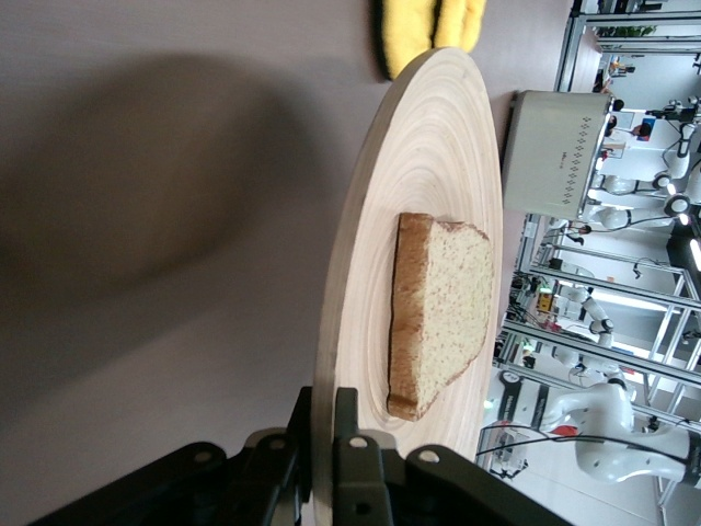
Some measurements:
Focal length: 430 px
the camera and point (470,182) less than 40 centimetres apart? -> Yes
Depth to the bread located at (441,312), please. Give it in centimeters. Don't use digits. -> Twenty-five centimetres
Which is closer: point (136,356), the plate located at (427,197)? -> Point (136,356)
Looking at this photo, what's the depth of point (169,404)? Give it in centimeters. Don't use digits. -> Twenty-three centimetres
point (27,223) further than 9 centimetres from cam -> Yes
